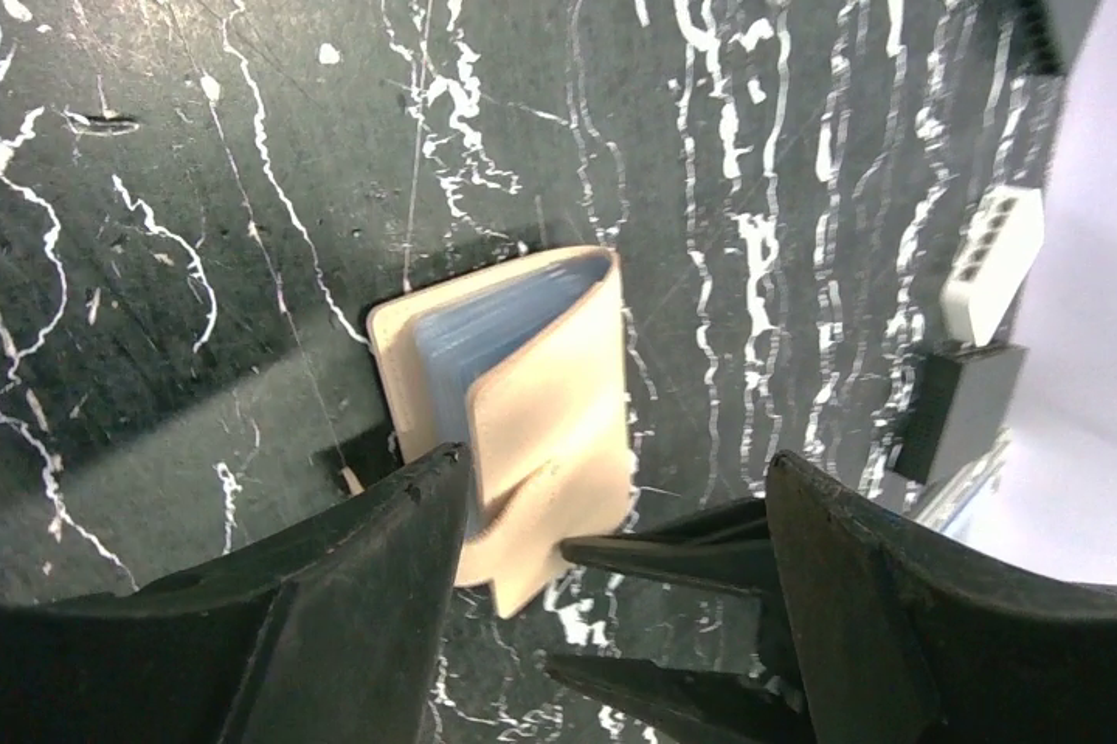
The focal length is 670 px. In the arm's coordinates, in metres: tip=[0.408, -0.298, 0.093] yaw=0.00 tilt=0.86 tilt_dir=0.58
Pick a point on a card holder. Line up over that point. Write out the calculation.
Card holder: at (498, 344)
Spot straight below the gripper: (504, 395)
Offset right in the picture ≈ 0.007 m
Offset up in the picture ≈ 0.010 m
Picture right, in the arm's axes = (cos(yaw), sin(yaw)) = (cos(0.00), sin(0.00)) = (1.000, 0.000)
Picture up, in the arm's axes = (-sin(yaw), cos(yaw)) = (0.000, 1.000)
Move = offset right · picture right + offset up · picture up = 0.007 · (1.000, 0.000) + 0.010 · (0.000, 1.000) = (0.007, 0.010) m
New position = tip + move = (0.408, -0.298) + (0.007, 0.010) = (0.415, -0.288) m
Distance to move = √(0.007² + 0.010²) = 0.012 m
Lined up before moving (within 0.02 m)? 0.012 < 0.02, so yes
